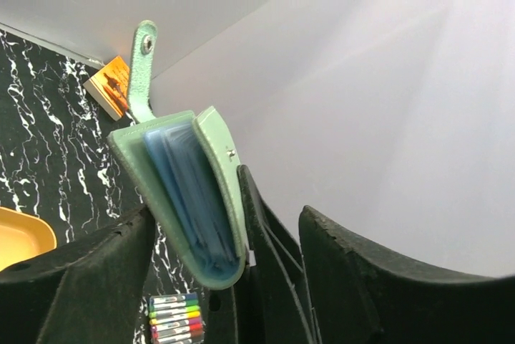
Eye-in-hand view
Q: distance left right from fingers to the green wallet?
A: Left by 0.5 cm.
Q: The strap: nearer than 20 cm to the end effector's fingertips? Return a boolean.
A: True
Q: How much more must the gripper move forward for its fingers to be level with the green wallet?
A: 1.1 cm.
